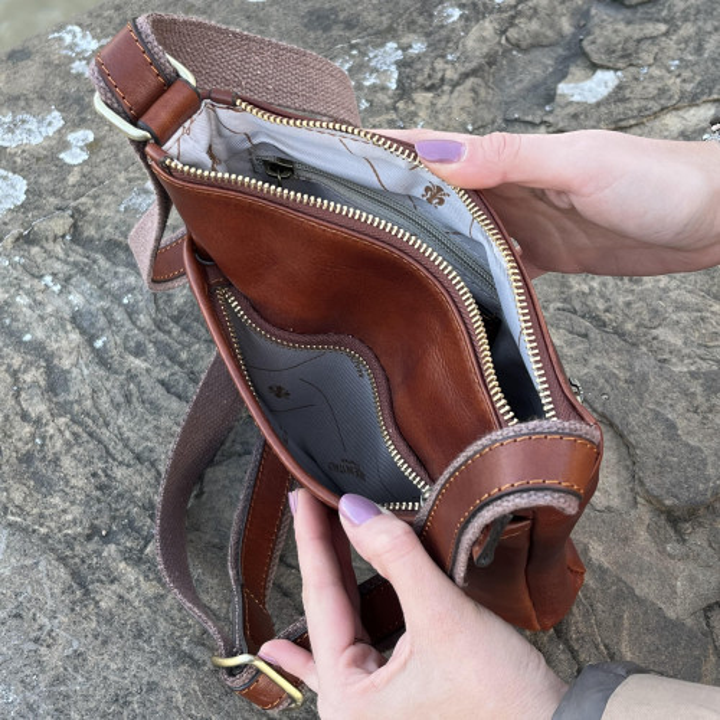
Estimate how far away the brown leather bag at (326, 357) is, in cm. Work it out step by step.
Endpoints: (178, 17), (278, 707)
Real size ≈ 31.6 cm
Apparent size = √((278 − 178)² + (707 − 17)²) = 697 px
Focal length ≈ 810 px
Distance = focal length × real size ÷ apparent size = 810 × 31.6 ÷ 697 = 36.7 cm
